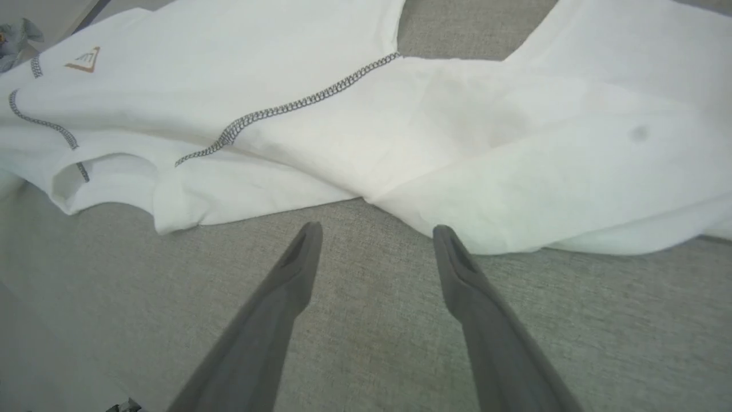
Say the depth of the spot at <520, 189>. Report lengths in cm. Approximately 11.5 centimetres
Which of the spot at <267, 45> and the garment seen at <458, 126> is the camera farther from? The spot at <267, 45>
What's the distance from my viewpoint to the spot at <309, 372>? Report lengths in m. Approximately 0.128 metres
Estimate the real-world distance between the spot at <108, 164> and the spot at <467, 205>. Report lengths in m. Approximately 0.285 metres
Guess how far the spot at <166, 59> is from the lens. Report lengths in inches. Approximately 8.0 inches
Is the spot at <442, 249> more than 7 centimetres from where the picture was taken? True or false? True
